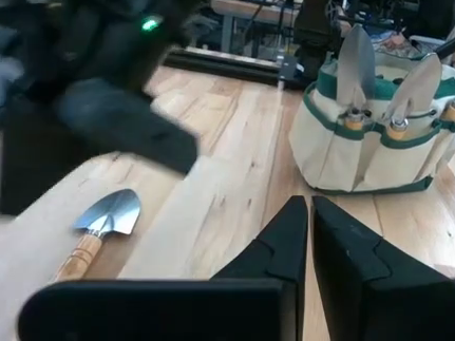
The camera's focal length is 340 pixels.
If the photo were rotated 90 degrees clockwise, which would be further left: the silver blade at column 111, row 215 or the outer handle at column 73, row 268?
Answer:
the outer handle
After rotating the image 180 degrees, would the silver blade be shown lower than the outer handle?
Answer:
yes
The outer handle would fall on which page of a book spread, left or right, if the image is printed as-is?
Answer:
left
After a vertical flip (top swapped with bottom), which half of the image would the silver blade be in, right or left?
Answer:
left
